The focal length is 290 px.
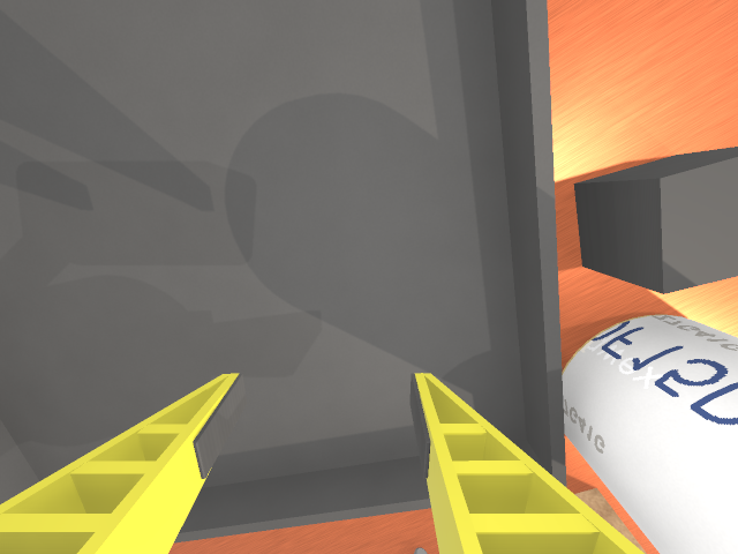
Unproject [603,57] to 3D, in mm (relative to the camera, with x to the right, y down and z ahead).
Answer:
(81, -76, 101)

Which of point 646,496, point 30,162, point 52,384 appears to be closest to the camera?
point 646,496

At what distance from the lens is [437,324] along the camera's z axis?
0.412 feet

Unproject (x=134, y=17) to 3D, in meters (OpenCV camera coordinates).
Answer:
(-0.078, -0.086, 0.098)

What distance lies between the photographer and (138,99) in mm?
105

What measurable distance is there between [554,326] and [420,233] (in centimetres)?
5.7

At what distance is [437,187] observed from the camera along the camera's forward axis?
0.111 m

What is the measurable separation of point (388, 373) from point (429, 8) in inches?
5.35

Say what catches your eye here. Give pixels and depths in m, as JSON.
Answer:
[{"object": "tray", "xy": [277, 238], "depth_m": 0.117}, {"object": "block", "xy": [663, 221], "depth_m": 0.081}]

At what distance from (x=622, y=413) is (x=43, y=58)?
0.232m

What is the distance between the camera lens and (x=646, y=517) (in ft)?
0.292

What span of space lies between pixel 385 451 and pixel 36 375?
0.546 ft

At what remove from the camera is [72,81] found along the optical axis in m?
0.104

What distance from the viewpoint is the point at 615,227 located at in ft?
0.322

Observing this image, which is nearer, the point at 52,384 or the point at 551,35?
the point at 551,35

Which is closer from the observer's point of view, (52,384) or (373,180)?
(373,180)

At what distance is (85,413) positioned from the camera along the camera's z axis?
0.463 ft

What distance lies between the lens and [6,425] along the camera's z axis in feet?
0.472
